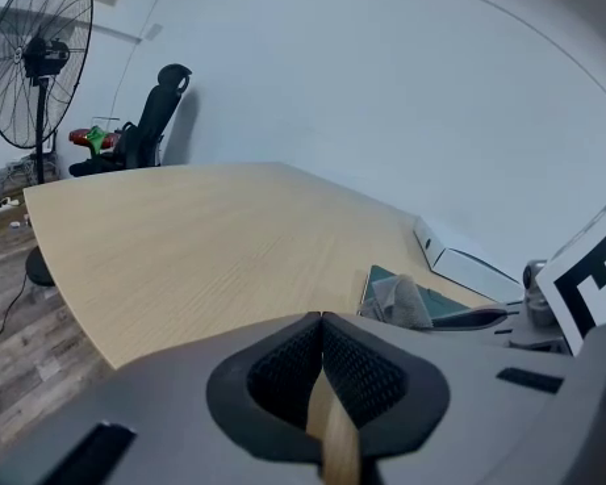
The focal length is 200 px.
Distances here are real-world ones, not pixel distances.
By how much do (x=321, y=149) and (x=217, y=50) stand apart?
1.053 m

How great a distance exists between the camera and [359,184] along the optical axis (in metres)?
0.961

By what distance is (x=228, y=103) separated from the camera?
1.046m

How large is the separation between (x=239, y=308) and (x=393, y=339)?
152 millimetres

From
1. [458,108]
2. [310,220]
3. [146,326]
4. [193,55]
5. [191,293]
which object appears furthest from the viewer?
[193,55]

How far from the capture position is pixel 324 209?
0.532m

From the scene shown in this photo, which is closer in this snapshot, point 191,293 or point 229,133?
point 191,293

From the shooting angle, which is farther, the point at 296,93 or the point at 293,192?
the point at 296,93

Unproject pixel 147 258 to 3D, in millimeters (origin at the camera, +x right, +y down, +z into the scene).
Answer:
(-175, 22, 198)

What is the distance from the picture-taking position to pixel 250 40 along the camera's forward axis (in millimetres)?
843

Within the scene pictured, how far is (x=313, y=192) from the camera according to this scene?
25.83 inches

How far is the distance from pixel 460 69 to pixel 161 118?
1753mm

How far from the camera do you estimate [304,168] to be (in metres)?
1.029

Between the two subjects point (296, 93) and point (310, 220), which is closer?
point (310, 220)

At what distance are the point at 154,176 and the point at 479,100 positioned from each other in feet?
4.380

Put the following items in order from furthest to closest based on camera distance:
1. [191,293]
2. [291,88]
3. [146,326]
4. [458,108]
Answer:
1. [291,88]
2. [458,108]
3. [191,293]
4. [146,326]

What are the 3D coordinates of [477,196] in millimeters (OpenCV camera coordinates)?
(884, -207, 777)

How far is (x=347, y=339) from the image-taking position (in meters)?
0.086

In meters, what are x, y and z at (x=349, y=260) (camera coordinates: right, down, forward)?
(0.077, 0.032, 0.330)

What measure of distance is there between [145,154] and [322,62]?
121.4 centimetres

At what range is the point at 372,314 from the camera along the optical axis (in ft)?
0.545

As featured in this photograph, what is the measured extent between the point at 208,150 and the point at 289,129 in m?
0.625

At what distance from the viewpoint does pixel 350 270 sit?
0.306 meters
